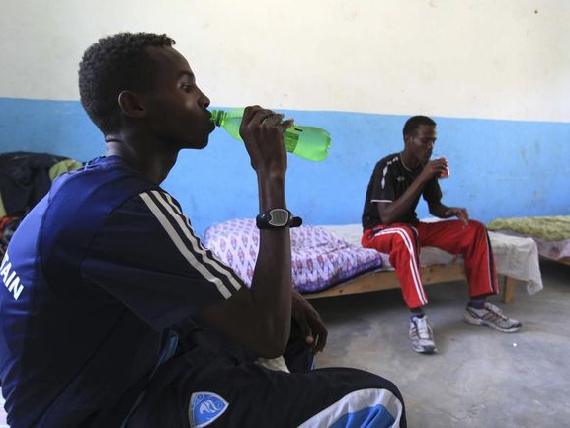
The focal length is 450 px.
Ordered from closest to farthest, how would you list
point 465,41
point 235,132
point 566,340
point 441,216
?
point 235,132
point 566,340
point 441,216
point 465,41

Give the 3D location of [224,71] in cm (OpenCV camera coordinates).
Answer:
(-42, -99, 311)

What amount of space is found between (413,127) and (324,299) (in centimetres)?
114

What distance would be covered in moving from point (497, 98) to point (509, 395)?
298 centimetres

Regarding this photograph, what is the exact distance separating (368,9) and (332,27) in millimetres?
341

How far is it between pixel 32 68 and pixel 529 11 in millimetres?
3969

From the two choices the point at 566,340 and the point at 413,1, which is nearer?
the point at 566,340

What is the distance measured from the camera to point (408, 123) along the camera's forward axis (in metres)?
2.42

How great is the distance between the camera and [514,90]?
3959mm

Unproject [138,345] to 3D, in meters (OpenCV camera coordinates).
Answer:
(-0.24, 0.21, 0.72)

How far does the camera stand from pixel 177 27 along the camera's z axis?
297 centimetres

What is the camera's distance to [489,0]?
3754 millimetres

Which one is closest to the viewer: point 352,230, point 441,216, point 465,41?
point 441,216

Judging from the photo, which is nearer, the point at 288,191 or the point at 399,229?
the point at 399,229

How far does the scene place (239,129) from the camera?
2.93 ft

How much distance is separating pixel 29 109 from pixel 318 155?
7.22 feet

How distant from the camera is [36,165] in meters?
2.51

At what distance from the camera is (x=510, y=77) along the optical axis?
393 centimetres

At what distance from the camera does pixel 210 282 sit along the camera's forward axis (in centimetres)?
63

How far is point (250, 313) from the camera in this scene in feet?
2.26

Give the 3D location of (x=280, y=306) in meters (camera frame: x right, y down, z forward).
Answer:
(-0.01, 0.15, 0.73)

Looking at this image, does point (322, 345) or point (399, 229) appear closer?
point (322, 345)

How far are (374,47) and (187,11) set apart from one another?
1435 millimetres
